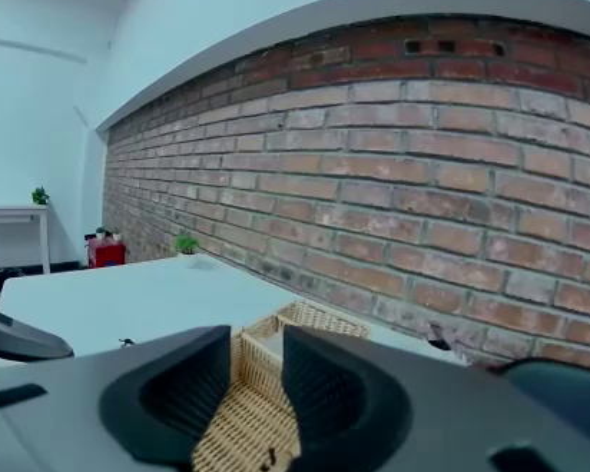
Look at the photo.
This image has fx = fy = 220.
How far away does the surface at (90, 52) sit from the point where this was shot?
(A) 100.6 cm
(B) 181.5 cm
A

need distance the surface at (277, 49) to the surface at (90, 52)
(A) 215.7 cm
(B) 527.3 cm
(C) 337.2 cm
(D) 824.5 cm
A

For the log: distance between the surface at (348, 83) and the surface at (437, 129)?
(A) 34.7 cm
(B) 22.1 cm
(C) 54.3 cm
B

Which one is less deep in the scene, the surface at (105, 202) or the surface at (312, 46)?
(A) the surface at (105, 202)
(B) the surface at (312, 46)
B

How much larger is the depth of the surface at (277, 49) than that of the surface at (348, 83)?
(A) 3.5 cm
(B) 7.3 cm
B

Tell me how far into the scene the surface at (437, 129) sits, measured from the camera.
(A) 21.7 cm
(B) 102.9 cm
(C) 36.5 cm
(D) 61.3 cm
C

From the surface at (312, 46), how far is the surface at (215, 216)?
(A) 59.0 cm
(B) 578.4 cm
(C) 270.2 cm
(D) 126.3 cm
A

In this picture, how far from the camera is the surface at (215, 216)?
(A) 67.9 cm
(B) 100.8 cm
A

